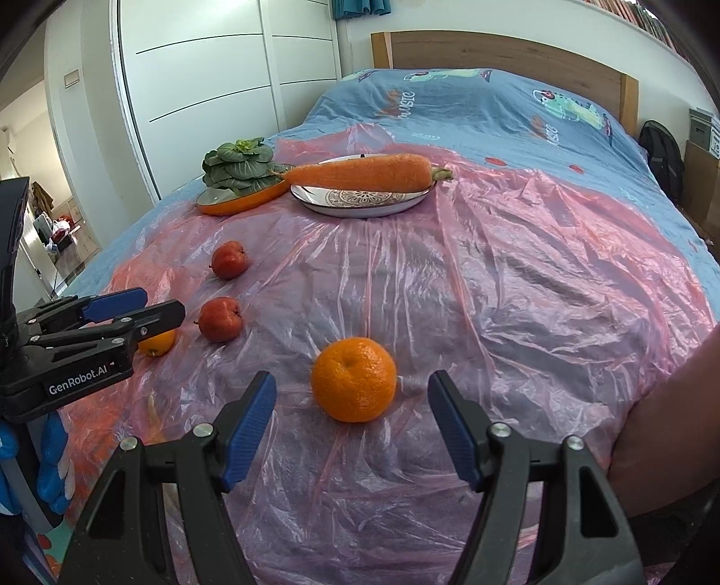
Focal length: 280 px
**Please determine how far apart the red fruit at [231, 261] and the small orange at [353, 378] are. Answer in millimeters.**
165

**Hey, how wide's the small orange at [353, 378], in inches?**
1.7

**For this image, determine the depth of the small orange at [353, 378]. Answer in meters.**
0.128

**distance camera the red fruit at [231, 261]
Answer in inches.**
9.0

